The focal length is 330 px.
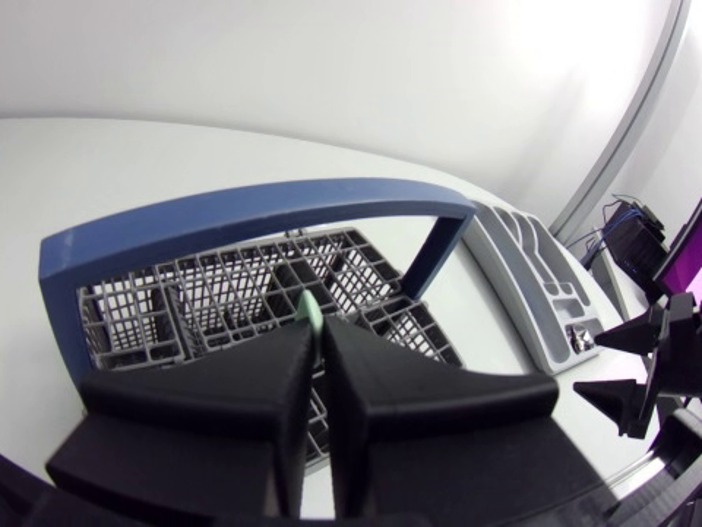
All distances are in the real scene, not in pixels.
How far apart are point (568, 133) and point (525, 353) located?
0.863 metres

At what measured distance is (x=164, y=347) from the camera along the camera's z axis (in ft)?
0.496

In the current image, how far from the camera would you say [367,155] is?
0.704 metres

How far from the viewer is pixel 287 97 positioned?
574 millimetres

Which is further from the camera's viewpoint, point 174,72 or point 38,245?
point 174,72

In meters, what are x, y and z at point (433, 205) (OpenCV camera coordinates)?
(0.038, -0.026, 0.148)

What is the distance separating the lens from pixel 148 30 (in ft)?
1.232

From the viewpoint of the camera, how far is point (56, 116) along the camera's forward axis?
0.402 metres

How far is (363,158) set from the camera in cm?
68.3

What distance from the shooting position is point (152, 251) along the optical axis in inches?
3.00

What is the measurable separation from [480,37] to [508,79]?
6.18 inches

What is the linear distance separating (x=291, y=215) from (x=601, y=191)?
987mm

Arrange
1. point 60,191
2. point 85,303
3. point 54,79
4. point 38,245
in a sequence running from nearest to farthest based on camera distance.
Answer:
point 85,303 → point 38,245 → point 60,191 → point 54,79

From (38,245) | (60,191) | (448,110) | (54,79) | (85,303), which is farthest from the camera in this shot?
(448,110)

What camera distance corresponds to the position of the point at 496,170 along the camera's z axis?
92.1 cm

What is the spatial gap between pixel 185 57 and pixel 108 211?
321 mm

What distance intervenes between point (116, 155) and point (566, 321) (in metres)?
0.774

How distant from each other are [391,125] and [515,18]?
424mm

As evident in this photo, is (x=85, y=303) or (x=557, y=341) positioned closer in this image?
(x=85, y=303)

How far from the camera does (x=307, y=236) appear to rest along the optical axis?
244 millimetres

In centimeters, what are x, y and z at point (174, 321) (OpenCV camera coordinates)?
(-10.0, 3.5, 16.9)

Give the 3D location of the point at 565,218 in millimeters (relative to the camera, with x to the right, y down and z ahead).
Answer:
(643, -118, 835)

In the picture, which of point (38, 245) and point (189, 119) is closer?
point (38, 245)
